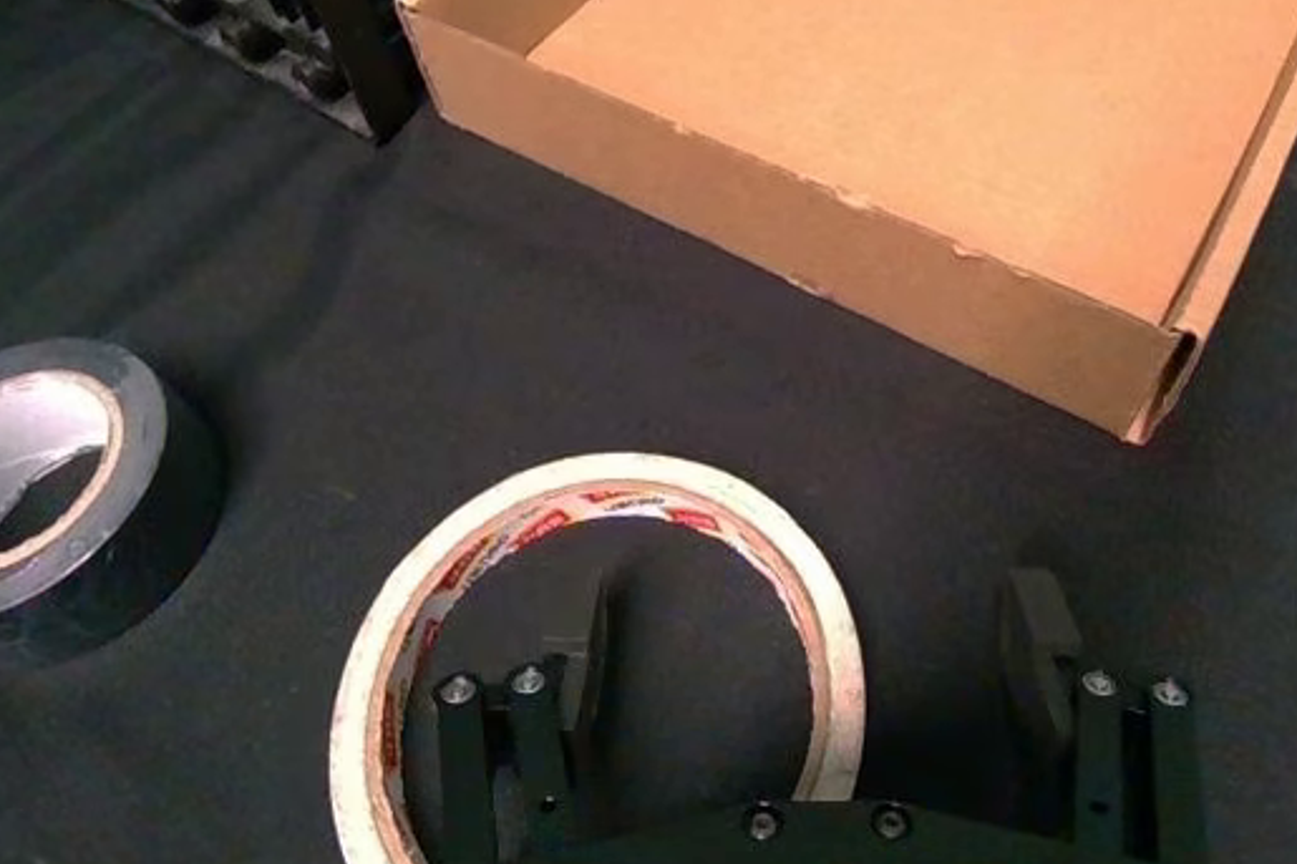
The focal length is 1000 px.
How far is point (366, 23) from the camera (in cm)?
24.5
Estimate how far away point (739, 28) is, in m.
0.289
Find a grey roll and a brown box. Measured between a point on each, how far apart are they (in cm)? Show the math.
Grey roll: pixel (134, 494), depth ≈ 18.2 cm
Brown box: pixel (789, 222), depth ≈ 21.6 cm
Offset in the image plane ≈ 13.3 cm
Depth offset = 21.6 − 18.2 = 3.4 cm
Distance = √(offset in the image plane² + depth offset²) = √(13.3² + 3.4²) = 13.7 cm
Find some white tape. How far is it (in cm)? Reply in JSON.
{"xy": [713, 510], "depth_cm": 19.6}
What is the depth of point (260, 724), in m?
0.179
